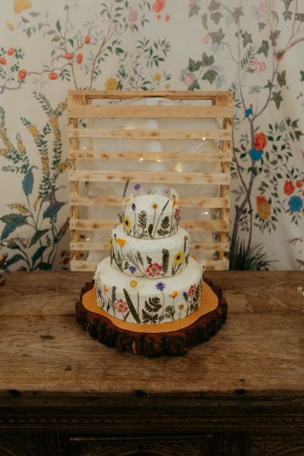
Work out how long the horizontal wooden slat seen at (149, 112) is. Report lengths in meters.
0.48 metres
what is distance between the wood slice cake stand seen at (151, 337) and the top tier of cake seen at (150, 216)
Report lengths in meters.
0.29 metres
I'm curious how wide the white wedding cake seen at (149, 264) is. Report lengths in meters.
0.25 metres
